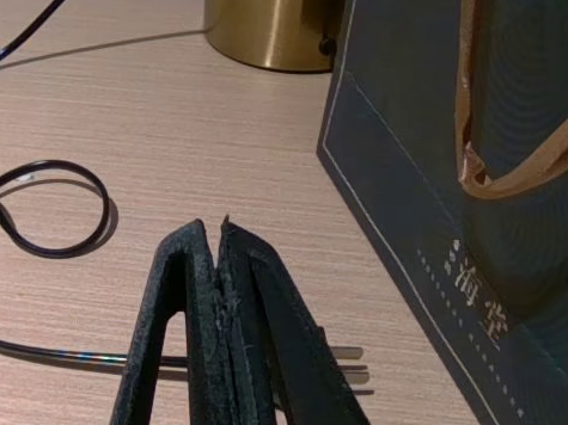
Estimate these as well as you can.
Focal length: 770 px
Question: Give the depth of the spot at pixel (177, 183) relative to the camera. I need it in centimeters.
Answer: It's roughly 42.7 centimeters from the lens.

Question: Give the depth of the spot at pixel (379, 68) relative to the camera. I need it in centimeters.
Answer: It's roughly 38.3 centimeters from the lens.

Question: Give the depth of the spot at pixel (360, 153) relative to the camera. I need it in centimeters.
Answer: It's roughly 41.1 centimeters from the lens.

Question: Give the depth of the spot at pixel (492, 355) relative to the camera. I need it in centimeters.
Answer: It's roughly 31.9 centimeters from the lens.

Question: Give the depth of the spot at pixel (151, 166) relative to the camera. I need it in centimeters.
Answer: It's roughly 43.6 centimeters from the lens.

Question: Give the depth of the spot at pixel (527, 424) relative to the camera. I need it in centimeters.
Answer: It's roughly 30.0 centimeters from the lens.

